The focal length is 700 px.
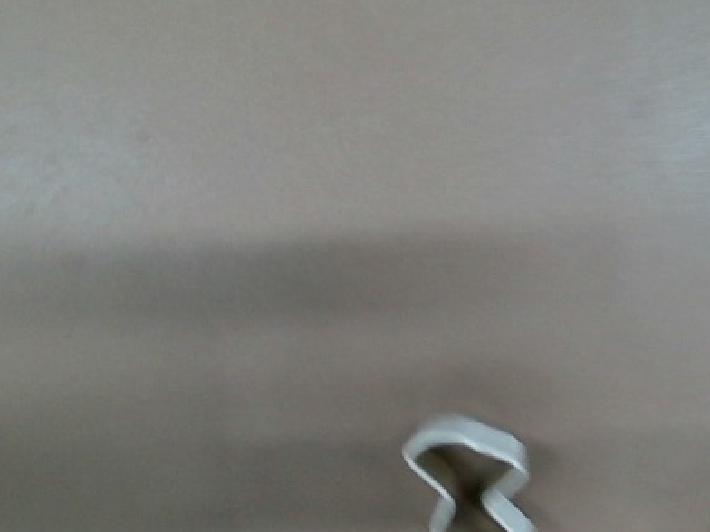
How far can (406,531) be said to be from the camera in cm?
26.8

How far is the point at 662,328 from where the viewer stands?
0.24 metres

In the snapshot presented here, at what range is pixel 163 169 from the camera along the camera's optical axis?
0.894 ft

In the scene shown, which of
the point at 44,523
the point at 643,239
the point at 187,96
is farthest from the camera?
the point at 44,523

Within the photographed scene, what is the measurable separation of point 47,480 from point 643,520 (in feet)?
0.79

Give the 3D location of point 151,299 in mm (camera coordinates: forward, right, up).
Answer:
(280, -77, -13)

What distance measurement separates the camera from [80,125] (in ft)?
0.90

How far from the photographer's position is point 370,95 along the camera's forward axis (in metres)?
0.25

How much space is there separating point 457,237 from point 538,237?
1.15 inches

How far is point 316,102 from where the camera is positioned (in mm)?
256

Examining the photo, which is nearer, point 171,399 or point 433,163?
point 433,163

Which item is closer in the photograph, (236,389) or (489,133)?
(489,133)

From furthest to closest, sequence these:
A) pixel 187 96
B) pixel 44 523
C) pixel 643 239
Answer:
pixel 44 523 > pixel 187 96 > pixel 643 239

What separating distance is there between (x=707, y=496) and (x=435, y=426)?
10.5 cm

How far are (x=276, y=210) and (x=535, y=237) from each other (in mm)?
95

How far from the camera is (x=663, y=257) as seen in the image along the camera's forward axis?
0.24m

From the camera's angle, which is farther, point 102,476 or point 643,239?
point 102,476

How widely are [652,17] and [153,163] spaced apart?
18.2 cm

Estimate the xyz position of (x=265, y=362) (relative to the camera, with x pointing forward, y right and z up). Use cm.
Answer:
(27.3, -3.4, -3.7)

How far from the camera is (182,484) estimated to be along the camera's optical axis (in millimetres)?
287

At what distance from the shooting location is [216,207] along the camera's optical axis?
10.62 inches

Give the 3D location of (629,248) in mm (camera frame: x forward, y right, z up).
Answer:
(238, 96, 6)

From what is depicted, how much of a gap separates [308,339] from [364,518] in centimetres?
7.5
